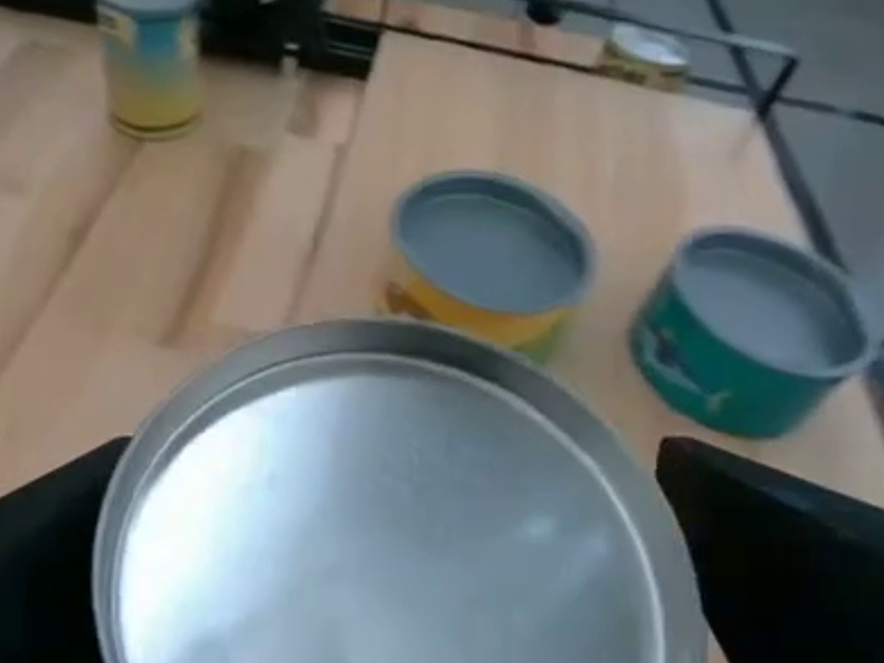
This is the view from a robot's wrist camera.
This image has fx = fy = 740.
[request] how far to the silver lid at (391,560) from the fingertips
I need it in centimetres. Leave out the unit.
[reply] 1.8
